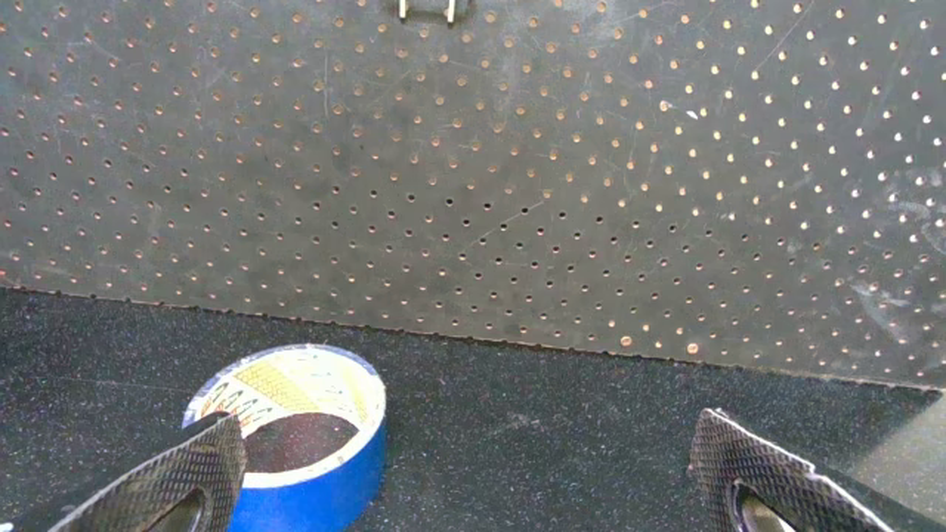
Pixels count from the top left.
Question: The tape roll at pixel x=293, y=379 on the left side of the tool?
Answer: yep

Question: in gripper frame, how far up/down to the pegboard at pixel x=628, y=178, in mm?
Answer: 26 down

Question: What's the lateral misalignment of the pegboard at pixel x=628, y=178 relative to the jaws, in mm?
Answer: 103 right

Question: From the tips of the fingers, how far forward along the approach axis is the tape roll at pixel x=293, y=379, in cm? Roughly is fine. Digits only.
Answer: 13

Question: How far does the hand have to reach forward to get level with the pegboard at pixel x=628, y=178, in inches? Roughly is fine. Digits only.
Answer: 10

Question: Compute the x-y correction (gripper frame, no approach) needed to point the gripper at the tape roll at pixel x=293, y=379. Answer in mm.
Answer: 101 left, 106 down

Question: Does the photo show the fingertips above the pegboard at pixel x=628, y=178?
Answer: nope

